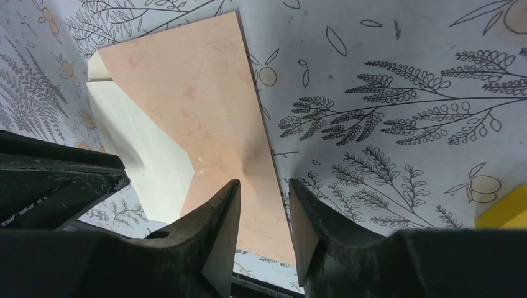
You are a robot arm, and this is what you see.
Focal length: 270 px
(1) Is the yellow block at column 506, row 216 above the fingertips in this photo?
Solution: no
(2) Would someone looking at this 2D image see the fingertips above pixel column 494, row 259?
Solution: yes
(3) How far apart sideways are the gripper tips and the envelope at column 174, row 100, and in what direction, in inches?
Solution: 2.2 inches to the left
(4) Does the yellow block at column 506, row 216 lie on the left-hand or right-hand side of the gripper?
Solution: right
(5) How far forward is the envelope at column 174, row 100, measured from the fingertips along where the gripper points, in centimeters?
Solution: 4.7 centimeters
